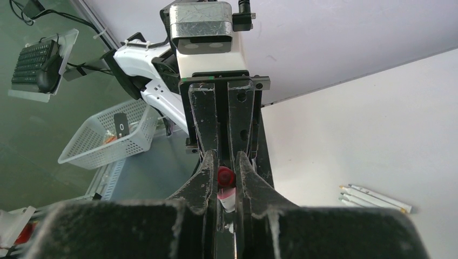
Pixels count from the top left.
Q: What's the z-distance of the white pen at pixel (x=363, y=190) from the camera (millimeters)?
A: ~448 millimetres
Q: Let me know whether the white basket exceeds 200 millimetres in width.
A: yes
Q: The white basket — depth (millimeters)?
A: ~743 millimetres
